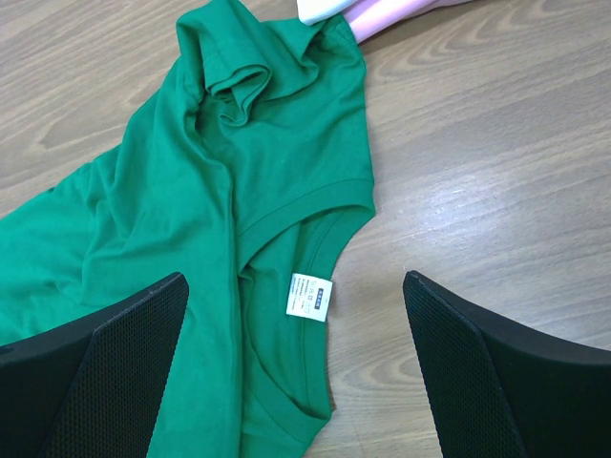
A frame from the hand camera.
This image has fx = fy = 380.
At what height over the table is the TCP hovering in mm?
134
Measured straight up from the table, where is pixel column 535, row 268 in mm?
0
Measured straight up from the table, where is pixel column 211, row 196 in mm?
21
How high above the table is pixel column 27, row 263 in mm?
16
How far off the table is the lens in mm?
277
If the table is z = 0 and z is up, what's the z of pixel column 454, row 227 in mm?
0
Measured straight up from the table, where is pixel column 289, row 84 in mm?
19
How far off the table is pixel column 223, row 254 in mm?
20
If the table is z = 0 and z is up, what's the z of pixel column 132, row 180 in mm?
18
